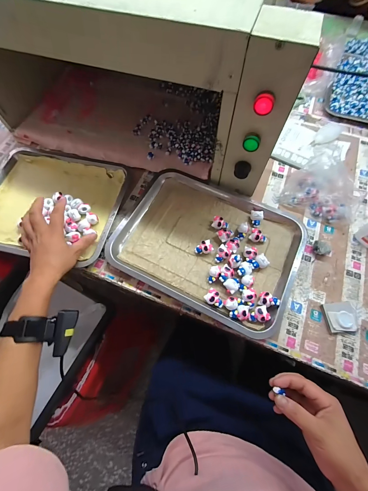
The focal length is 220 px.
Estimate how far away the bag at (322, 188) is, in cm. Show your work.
Opposite edges: (278, 196), (357, 196)
Actual size ~ 16.9 cm
Apparent size = 357 - 278 = 79 px
Depth = focal length * actual size / apparent size = 220 * 16.9 / 79 = 47.1 cm
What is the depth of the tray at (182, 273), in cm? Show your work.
Opposite edges: (122, 219), (288, 301)
Actual size ~ 38.0 cm
Apparent size = sqrt((288 - 122)**2 + (301 - 219)**2) = 185 px
Depth = focal length * actual size / apparent size = 220 * 38.0 / 185 = 45.2 cm
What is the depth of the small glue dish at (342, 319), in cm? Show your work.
Opposite edges: (323, 316), (357, 316)
Actual size ~ 6.1 cm
Apparent size = 357 - 323 = 34 px
Depth = focal length * actual size / apparent size = 220 * 6.1 / 34 = 39.5 cm
